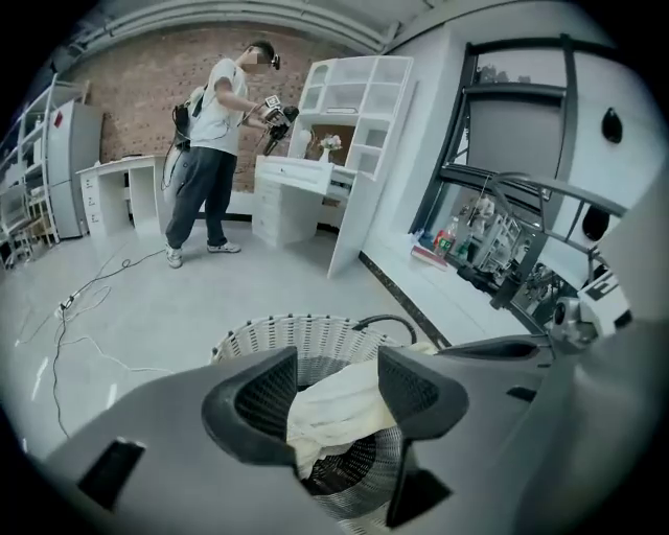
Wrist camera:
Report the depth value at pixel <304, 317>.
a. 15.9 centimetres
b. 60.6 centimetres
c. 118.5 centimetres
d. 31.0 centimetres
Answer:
d. 31.0 centimetres
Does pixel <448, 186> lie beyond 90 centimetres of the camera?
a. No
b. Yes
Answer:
b. Yes
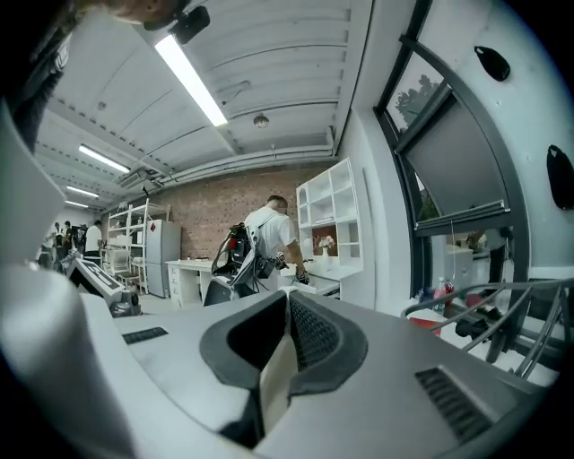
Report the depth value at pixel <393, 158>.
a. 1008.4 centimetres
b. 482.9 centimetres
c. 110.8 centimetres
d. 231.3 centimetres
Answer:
c. 110.8 centimetres
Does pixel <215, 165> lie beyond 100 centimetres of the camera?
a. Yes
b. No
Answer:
a. Yes
